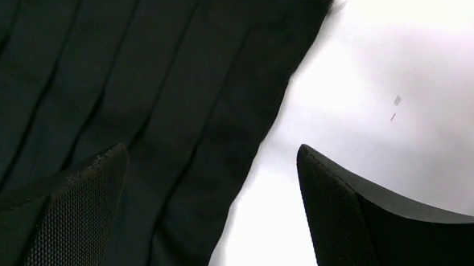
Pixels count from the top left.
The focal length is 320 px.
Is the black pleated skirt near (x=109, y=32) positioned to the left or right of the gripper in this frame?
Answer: left
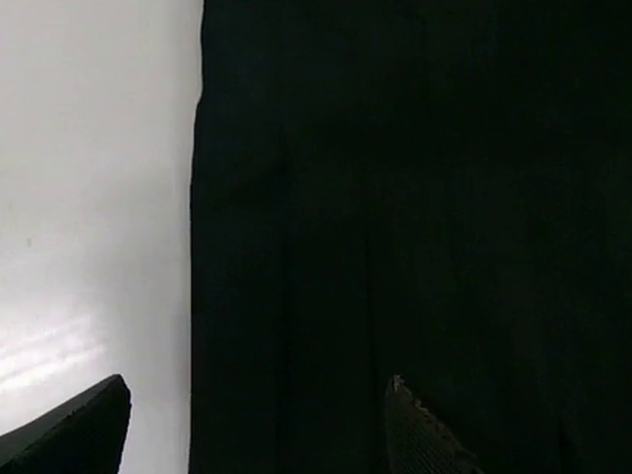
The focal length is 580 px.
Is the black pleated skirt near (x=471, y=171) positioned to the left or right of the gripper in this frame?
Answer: right
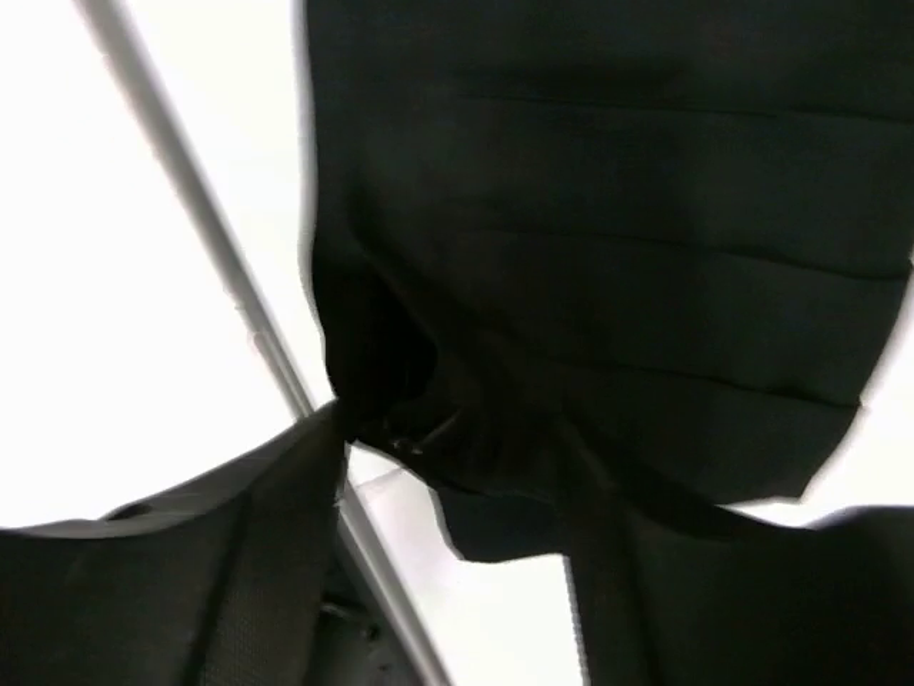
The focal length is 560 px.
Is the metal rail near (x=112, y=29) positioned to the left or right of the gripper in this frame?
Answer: left
